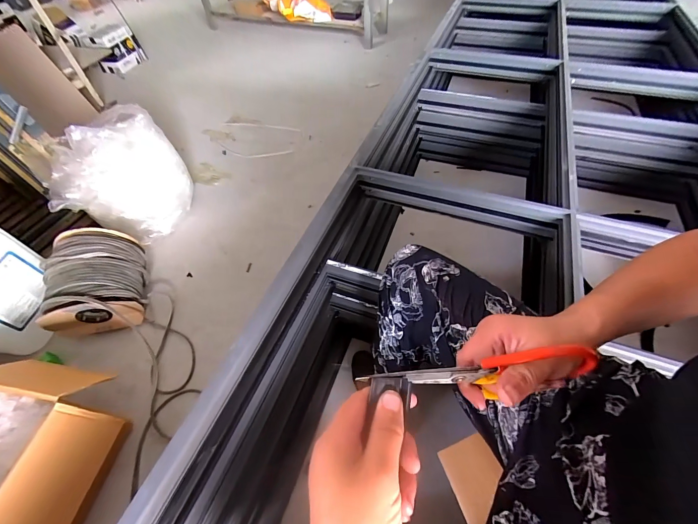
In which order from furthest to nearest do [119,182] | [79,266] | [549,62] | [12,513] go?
[549,62] → [119,182] → [79,266] → [12,513]

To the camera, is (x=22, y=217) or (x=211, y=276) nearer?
(x=211, y=276)

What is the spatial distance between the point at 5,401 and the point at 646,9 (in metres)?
3.15

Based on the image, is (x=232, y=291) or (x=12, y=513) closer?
(x=12, y=513)

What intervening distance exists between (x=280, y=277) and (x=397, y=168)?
0.81 metres

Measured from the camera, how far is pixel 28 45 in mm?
1598

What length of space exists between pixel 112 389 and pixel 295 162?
1.23 meters

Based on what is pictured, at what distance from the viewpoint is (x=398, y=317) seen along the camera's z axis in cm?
59.0

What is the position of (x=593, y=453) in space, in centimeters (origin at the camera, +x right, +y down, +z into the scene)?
(24.6, 19.3, 30.6)

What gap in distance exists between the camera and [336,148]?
1671mm

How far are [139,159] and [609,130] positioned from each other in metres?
1.78

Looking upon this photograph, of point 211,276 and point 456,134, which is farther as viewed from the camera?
point 456,134

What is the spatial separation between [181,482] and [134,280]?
749 millimetres

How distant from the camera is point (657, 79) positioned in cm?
119.4

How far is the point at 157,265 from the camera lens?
3.902 ft

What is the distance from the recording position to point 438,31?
158.0 centimetres

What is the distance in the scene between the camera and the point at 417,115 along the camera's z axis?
1.37 m

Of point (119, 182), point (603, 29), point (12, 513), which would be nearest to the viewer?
point (12, 513)

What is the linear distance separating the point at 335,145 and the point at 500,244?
1.01 m

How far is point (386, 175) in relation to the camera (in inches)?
34.58

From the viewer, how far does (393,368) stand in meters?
0.65

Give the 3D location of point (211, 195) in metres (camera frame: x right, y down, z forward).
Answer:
(-0.668, -0.324, 1.486)

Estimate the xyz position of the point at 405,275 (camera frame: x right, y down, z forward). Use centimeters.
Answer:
(10.3, 2.5, 55.0)
